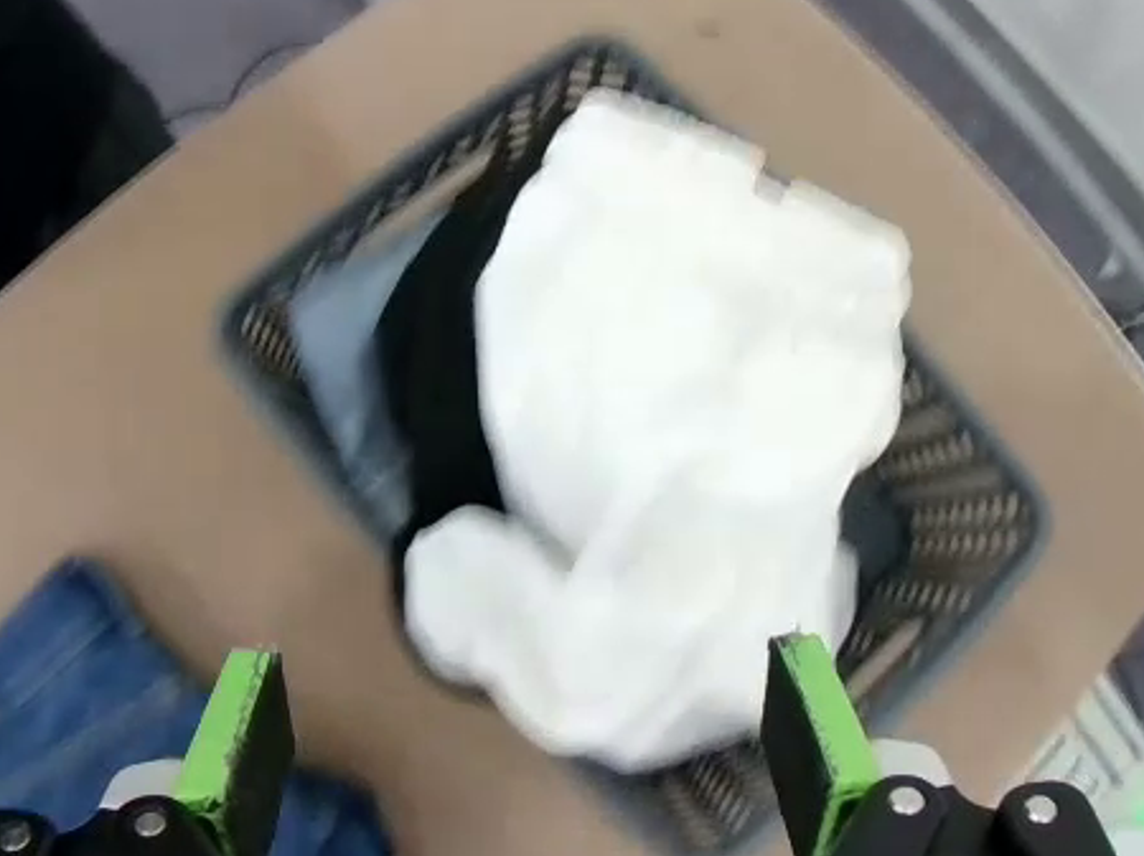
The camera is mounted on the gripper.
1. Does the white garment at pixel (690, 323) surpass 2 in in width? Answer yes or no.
Yes.
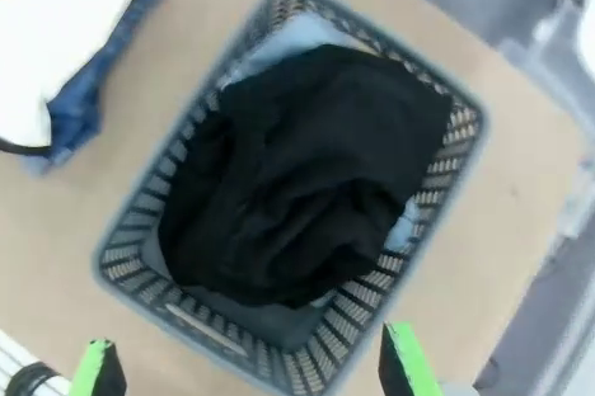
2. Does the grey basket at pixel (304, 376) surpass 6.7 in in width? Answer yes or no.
Yes.
